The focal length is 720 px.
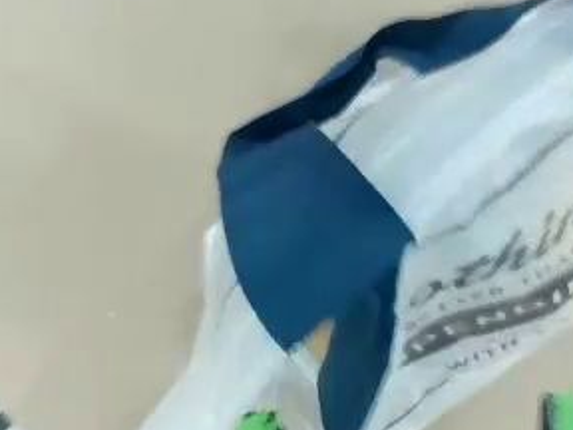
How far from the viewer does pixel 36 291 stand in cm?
47.4

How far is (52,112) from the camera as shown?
18.71 inches

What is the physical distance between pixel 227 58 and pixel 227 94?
0.93 inches

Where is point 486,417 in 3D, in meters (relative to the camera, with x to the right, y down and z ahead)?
(0.124, 0.128, 0.430)

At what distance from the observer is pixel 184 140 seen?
0.463m

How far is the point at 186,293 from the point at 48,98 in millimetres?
164

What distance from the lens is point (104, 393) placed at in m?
0.467

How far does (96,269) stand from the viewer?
0.469 meters

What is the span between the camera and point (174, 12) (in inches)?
18.37

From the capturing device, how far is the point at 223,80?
1.511 ft

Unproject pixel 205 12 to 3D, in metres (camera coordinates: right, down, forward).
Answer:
(-0.055, -0.133, 0.464)

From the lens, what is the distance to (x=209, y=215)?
1.507ft

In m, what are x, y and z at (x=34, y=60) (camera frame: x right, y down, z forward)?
(-0.177, -0.107, 0.479)

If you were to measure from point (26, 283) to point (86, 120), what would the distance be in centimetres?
11.7

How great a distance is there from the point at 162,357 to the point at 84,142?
0.494 feet

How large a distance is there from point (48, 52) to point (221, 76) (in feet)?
0.417

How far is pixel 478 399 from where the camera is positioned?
0.430m
